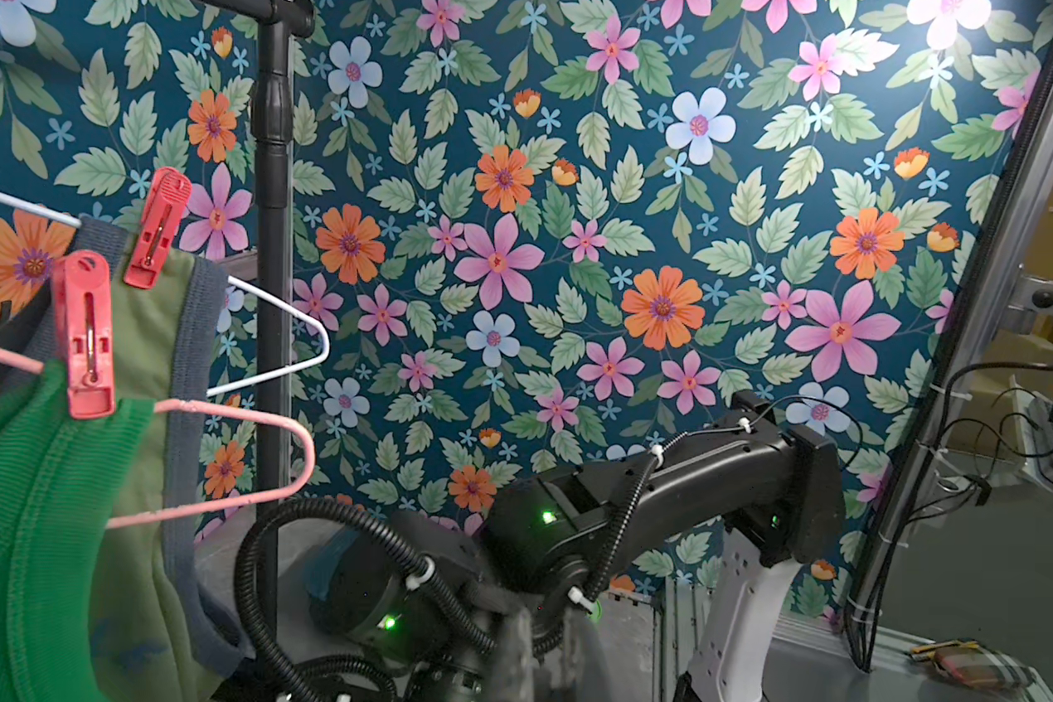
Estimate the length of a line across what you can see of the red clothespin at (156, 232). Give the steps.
Actual size: about 5.8 cm
Edge pixels: (138, 287), (177, 171)
Apparent size = sqrt((177 - 138)^2 + (287 - 171)^2) = 122 px
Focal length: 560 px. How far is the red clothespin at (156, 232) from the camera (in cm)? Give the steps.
Depth = focal length * actual size / apparent size = 560 * 5.8 / 122 = 26.6 cm
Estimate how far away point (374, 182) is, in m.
0.863
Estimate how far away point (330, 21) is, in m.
0.803
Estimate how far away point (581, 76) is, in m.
0.752
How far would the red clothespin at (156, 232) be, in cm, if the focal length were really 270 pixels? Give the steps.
Depth = focal length * actual size / apparent size = 270 * 5.8 / 122 = 12.8 cm
